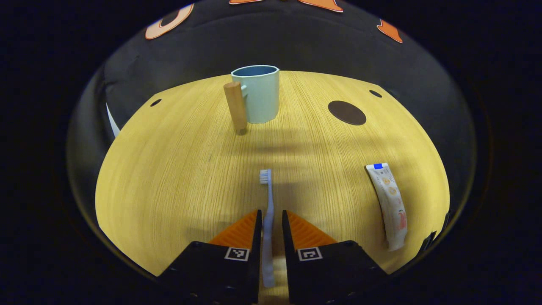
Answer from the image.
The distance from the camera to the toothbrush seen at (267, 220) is 141 millimetres.
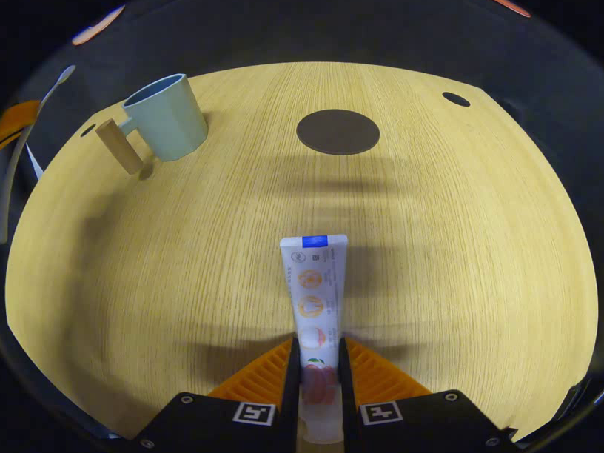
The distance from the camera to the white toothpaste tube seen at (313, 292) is 109 millimetres.
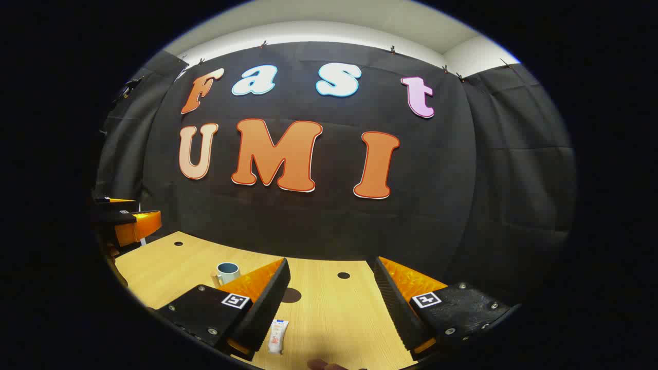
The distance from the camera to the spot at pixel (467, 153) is 697 millimetres.
